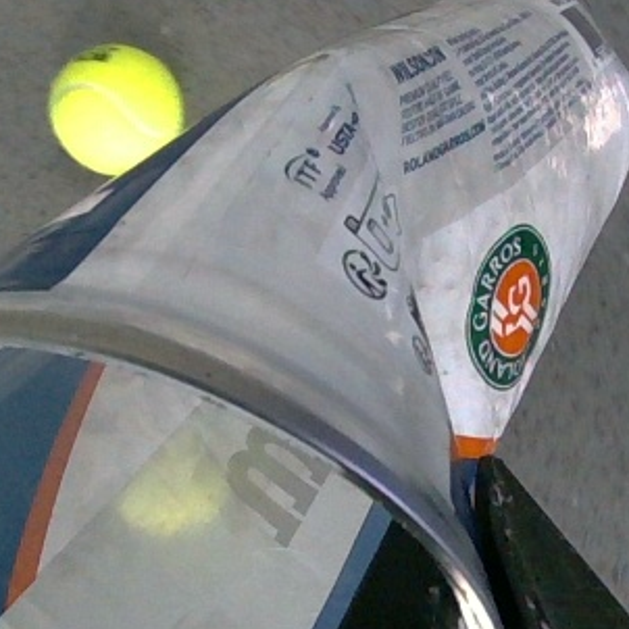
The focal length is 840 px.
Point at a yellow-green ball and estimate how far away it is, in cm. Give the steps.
Pixel: (115, 101)
Edges: (62, 140), (167, 70)
Size in pixels = √((167 − 62)² + (140 − 70)²) = 126 px
True size ≈ 6.6 cm
Depth = focal length × true size / size in pixels = 840 × 6.6 / 126 = 44.0 cm
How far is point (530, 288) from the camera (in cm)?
13.4
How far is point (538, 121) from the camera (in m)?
0.15
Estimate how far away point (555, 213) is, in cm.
14.8
